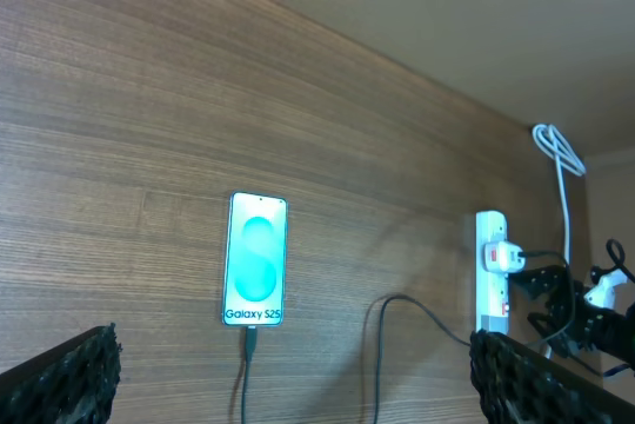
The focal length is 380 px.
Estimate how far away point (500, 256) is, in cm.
59.6
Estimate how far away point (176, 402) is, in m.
0.371
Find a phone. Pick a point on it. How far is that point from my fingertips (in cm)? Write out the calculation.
Where the fingertips would meet: pixel (299, 348), depth ≈ 9.5 cm
Phone: pixel (256, 237), depth ≈ 43.4 cm
Forward = object depth - fingertip depth = 43.4 - 9.5 = 33.9 cm
Right of the fingertips ≈ -5.1 cm
Down from the fingertips ≈ -0.6 cm
Total distance = sqrt(forward^2 + right^2 + down^2) = sqrt(33.9^2 + (-5.1)^2 + (-0.6)^2) = 34.3 cm
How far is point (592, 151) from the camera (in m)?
0.877
